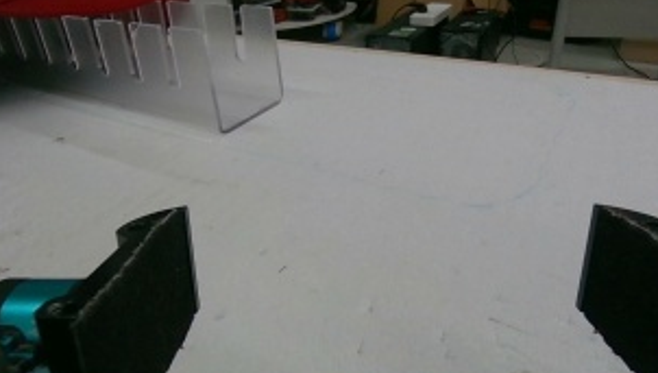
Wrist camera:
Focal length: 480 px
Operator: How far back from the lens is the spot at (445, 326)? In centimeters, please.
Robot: 16.3 cm
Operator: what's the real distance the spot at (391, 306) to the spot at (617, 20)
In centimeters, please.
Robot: 179.5 cm
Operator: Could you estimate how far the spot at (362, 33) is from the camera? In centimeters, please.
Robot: 303.6 cm
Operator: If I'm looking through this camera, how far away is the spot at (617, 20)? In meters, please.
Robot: 1.582 m
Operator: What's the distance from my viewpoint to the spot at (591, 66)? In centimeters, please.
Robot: 222.5 cm
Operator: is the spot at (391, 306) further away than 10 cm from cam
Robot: Yes
